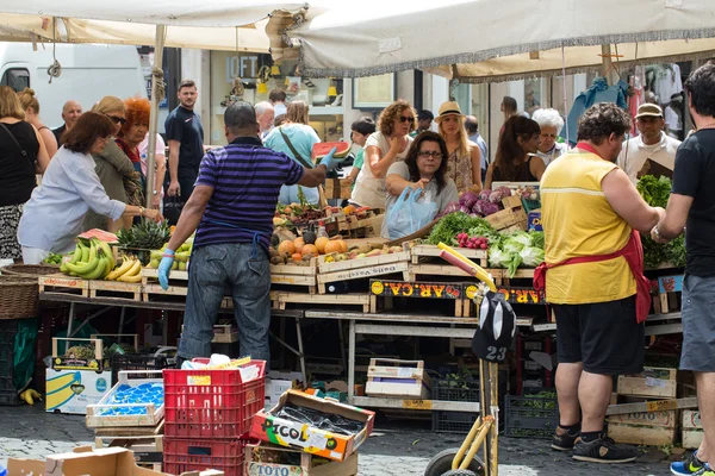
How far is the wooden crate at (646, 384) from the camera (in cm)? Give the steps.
Opposite edges: (617, 380), (677, 384)
Physical span: about 37.5 cm
Span in pixels = sqrt((677 - 617)^2 + (384 - 380)^2) = 60 px
Focal length: about 1810 px
Depth = focal length * physical span / span in pixels = 1810 * 37.5 / 60 = 1131.2 cm
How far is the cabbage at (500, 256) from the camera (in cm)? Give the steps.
Opposite edges: (488, 256), (510, 256)
Physical span: about 14.3 cm
Span in pixels = 510 - 488 = 22 px
Depth = focal length * physical span / span in pixels = 1810 * 14.3 / 22 = 1176.5 cm
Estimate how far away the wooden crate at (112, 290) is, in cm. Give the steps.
Opposite edges: (89, 288), (142, 292)
Physical span: about 38.0 cm
Span in pixels = sqrt((142 - 89)^2 + (292 - 288)^2) = 53 px
Depth = focal length * physical span / span in pixels = 1810 * 38.0 / 53 = 1297.7 cm
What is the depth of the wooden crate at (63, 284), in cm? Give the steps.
Opposite edges: (38, 282), (89, 287)
Physical span: about 36.8 cm
Span in pixels = sqrt((89 - 38)^2 + (287 - 282)^2) = 51 px
Depth = focal length * physical span / span in pixels = 1810 * 36.8 / 51 = 1306.0 cm
